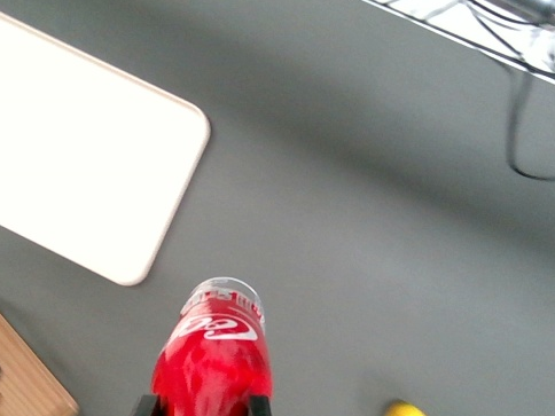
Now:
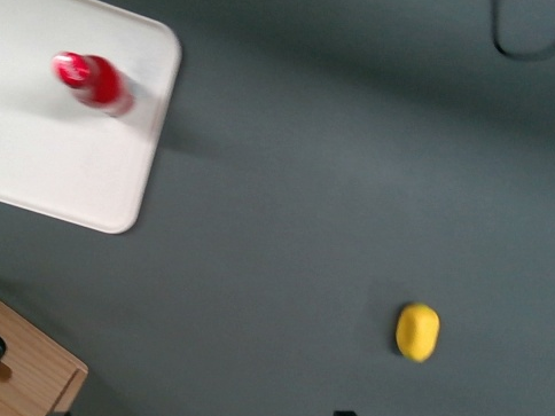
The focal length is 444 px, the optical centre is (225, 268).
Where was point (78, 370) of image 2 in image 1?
[67, 407]
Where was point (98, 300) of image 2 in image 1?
[97, 343]
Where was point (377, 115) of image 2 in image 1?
[386, 213]
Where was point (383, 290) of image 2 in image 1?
[374, 383]
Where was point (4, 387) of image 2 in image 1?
out of view
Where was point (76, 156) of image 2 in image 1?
[102, 210]
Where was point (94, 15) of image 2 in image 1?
[139, 93]
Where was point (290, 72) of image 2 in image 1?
[306, 163]
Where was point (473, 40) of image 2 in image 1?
[487, 157]
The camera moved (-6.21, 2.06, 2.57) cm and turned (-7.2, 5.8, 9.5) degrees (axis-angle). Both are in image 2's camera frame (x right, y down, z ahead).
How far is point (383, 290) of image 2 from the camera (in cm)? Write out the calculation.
In image 1: (374, 383)
Lens distortion: small
With the camera's turn undone = (374, 383) rotated by (7.2, -5.8, -9.5) degrees = (335, 302)
Disparity in x = 335 - 383 = -48 px
Pixels from centre = 335 - 225 = 110 px
Depth = (focal length · move right - pixels from centre · move ahead) / disparity = (444 · (-6.21) - 110 · 2.57) / (-48) = (-2757.24 - 282.7) / (-48) = -3039.94 / (-48) = 63.3 cm
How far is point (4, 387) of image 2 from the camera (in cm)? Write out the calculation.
In image 1: out of view, so can't triangulate
Depth ≈ 48.4 cm
